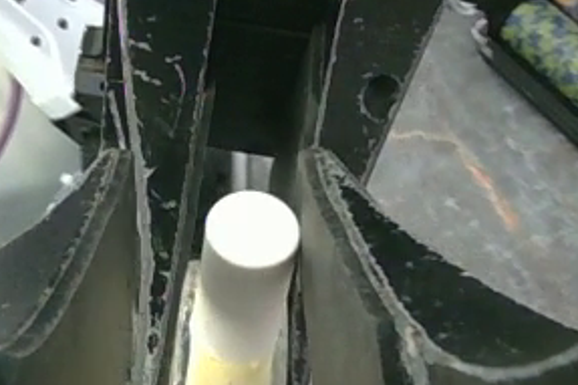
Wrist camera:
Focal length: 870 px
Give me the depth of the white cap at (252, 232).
About 13.9 cm.
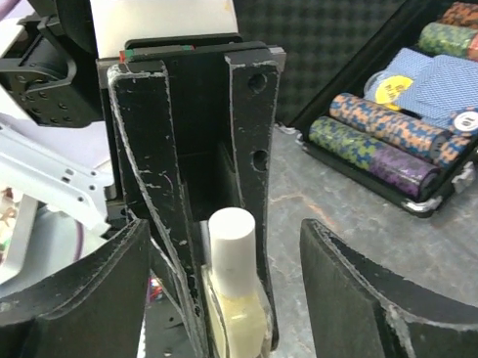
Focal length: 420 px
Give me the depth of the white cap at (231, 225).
About 14.0 cm.
